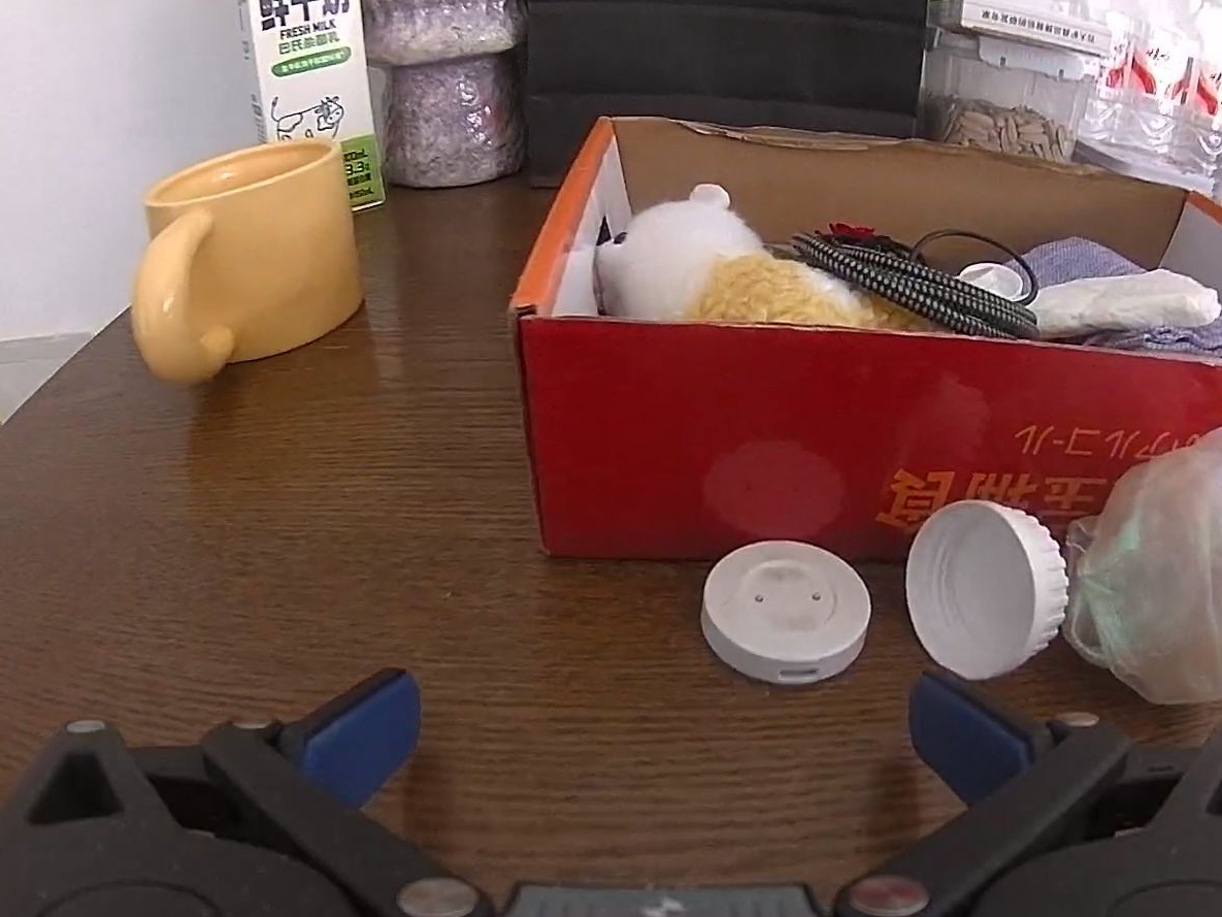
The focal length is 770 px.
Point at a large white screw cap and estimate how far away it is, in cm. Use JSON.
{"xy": [986, 590], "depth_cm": 16.1}
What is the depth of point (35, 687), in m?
0.16
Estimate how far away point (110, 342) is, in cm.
32.2
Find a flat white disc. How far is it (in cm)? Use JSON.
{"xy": [787, 616], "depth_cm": 17.7}
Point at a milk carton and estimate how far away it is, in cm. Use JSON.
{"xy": [310, 33], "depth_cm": 37.8}
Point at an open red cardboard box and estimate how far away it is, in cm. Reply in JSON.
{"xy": [774, 435], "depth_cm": 17.5}
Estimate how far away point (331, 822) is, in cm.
6.9
